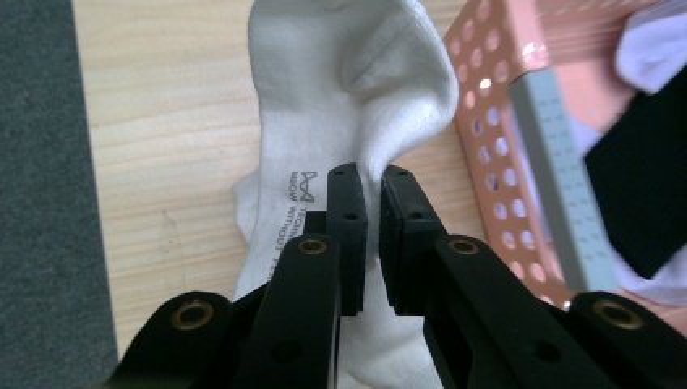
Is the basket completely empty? No, there is fabric inside it.
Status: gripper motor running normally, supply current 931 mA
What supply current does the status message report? 931 mA
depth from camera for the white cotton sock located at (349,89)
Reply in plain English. The camera is 5.1 inches from the white cotton sock located at (349,89).
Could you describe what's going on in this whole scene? A black two-fingered gripper is pinching a white sock with dark printing on it, above a light wood surface. To the right is a pink basket with round holes and a grey piece on its rim, holding pale lavender and black fabric. A dark grey textured surface runs along the left edge.
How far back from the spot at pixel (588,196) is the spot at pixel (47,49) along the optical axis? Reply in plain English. The spot at pixel (47,49) is 26.5 inches farther back.
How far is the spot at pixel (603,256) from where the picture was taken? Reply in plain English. About 4.5 inches from the camera.
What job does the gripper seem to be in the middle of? Picking up or handling a sock
